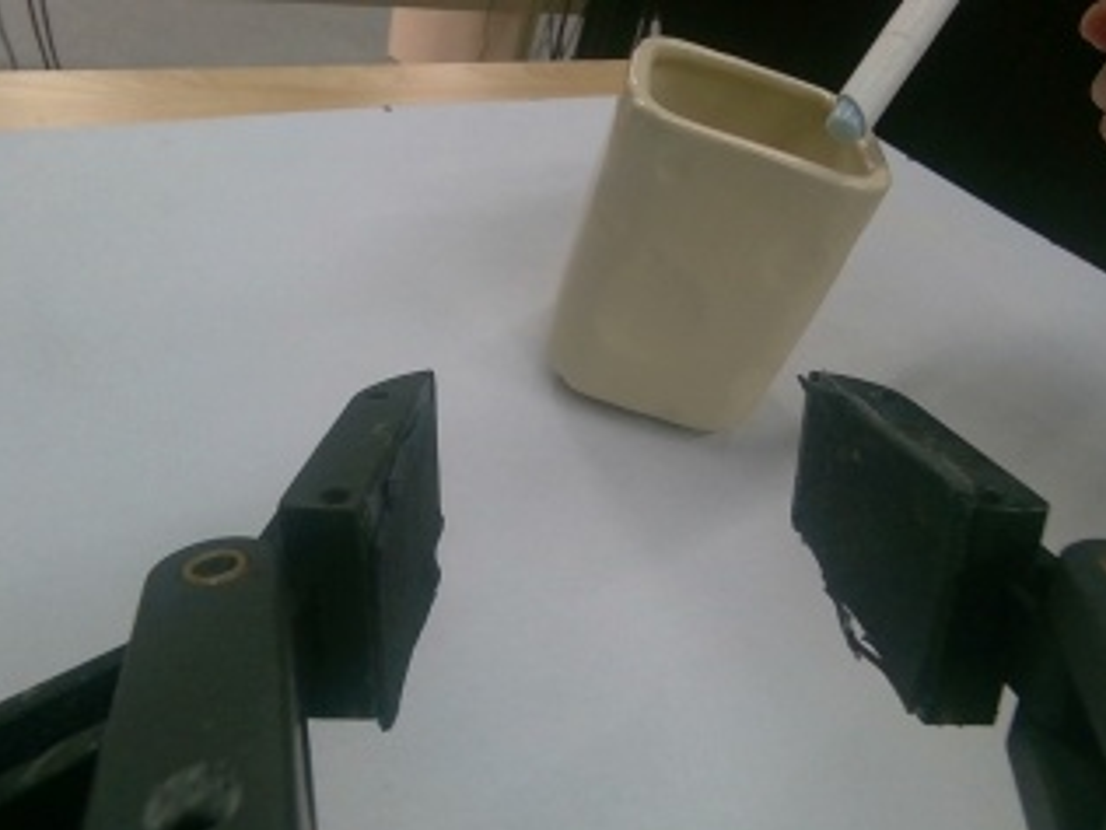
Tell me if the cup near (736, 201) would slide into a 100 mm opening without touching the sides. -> Yes
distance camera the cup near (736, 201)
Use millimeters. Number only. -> 217
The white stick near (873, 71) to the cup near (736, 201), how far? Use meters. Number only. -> 0.080
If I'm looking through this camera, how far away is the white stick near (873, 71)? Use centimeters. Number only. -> 24.8
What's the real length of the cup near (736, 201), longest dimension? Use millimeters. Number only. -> 125
